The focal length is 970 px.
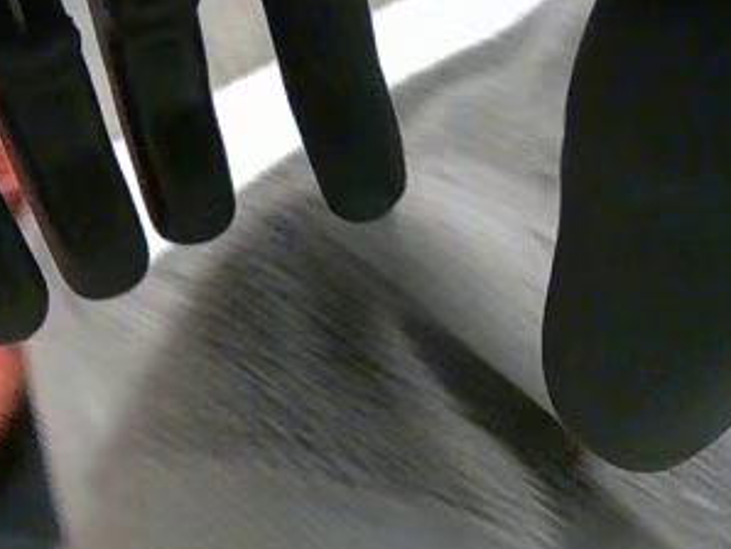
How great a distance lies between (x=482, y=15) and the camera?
670 mm

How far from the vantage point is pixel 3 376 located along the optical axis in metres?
0.267

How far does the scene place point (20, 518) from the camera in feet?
0.770

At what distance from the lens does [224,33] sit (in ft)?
2.280
